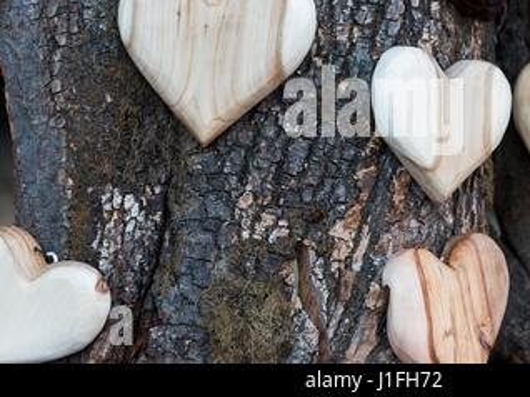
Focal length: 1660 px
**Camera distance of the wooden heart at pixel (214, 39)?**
32.6 inches

